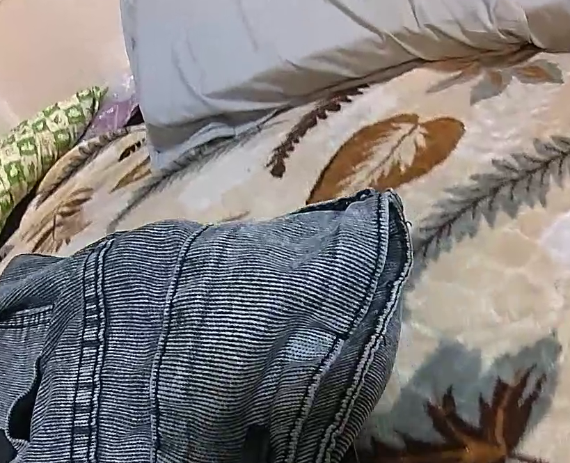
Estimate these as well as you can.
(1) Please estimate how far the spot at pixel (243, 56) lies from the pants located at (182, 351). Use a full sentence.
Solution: Between the spot at pixel (243, 56) and the pants located at (182, 351), the distance is 496 mm.
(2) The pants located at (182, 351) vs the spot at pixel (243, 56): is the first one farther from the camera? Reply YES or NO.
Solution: NO
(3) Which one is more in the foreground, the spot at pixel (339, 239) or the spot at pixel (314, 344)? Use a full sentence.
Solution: Between the spot at pixel (339, 239) and the spot at pixel (314, 344), the one more in the foreground is the spot at pixel (314, 344).
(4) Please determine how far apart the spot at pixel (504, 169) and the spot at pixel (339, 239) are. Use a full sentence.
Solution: From the spot at pixel (504, 169) to the spot at pixel (339, 239) it is 262 mm.
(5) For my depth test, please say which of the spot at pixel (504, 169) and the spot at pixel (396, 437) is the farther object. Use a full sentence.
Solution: In this photo, of the spot at pixel (504, 169) and the spot at pixel (396, 437), the more distant one is the spot at pixel (504, 169).
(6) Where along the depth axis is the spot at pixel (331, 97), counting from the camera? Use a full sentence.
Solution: The estimated depth of the spot at pixel (331, 97) from the camera is 548 mm.
